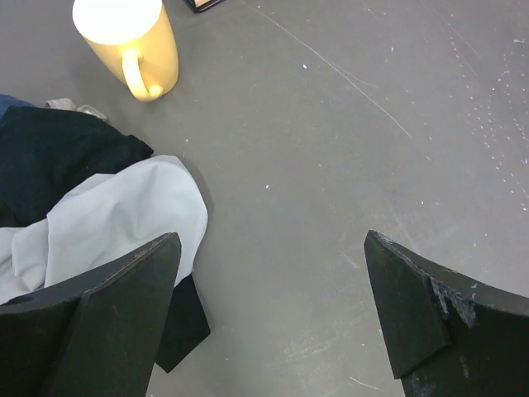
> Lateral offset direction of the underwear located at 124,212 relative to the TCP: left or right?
Left
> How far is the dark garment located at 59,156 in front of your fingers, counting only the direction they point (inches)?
5.0 in
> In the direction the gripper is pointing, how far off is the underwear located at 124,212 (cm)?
9.2 cm
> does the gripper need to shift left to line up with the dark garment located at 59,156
Yep
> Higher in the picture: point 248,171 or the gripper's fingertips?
Point 248,171
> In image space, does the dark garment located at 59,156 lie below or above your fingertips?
Above
